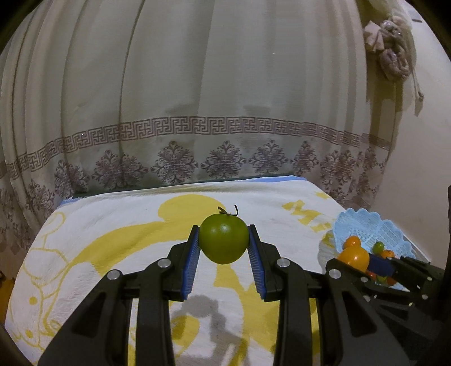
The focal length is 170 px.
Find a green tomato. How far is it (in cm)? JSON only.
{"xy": [223, 233], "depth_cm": 10.4}
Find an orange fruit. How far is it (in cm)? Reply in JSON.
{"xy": [356, 257], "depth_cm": 11.5}
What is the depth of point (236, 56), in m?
0.378
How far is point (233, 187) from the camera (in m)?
0.458
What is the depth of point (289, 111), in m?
0.495
